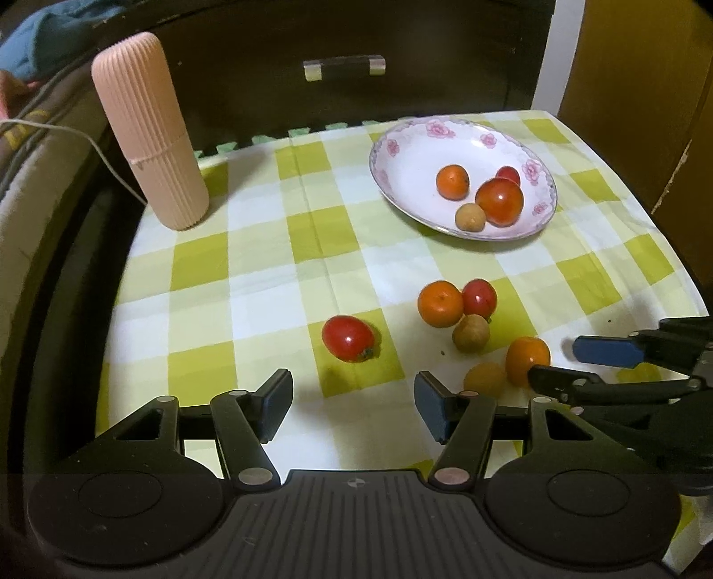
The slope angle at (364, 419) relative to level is 0°.
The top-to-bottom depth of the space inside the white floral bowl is 1.1 inches.
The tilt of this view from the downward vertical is 33°.
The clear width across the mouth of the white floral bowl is 6.7 inches.
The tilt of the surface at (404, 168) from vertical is 73°.
